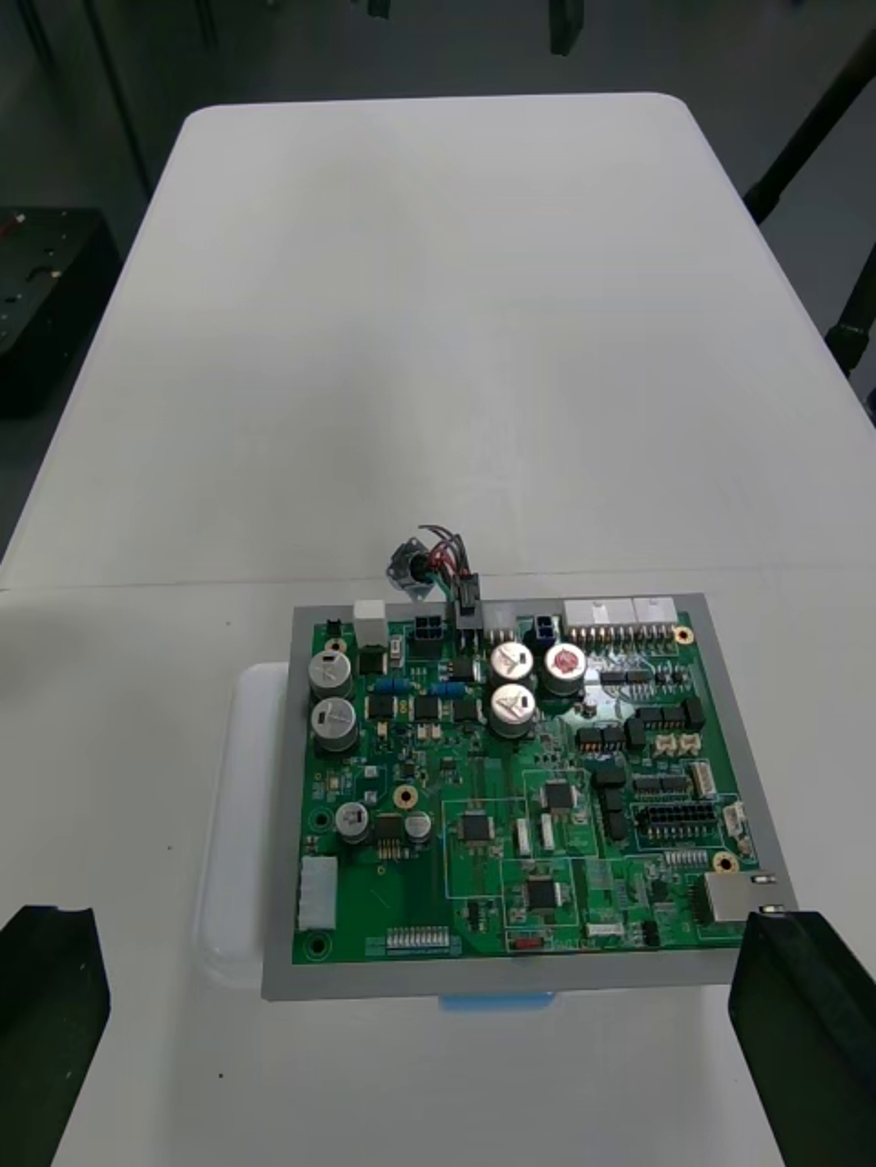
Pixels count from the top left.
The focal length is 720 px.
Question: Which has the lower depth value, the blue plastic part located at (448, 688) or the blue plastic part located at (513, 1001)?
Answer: The blue plastic part located at (448, 688).

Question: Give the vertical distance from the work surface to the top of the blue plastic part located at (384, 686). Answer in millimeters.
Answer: 143 millimeters.

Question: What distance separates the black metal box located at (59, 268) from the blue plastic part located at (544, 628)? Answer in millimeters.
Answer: 2018 millimeters.

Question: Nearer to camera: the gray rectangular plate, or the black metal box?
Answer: The gray rectangular plate.

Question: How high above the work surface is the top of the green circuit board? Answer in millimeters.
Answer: 148 millimeters.

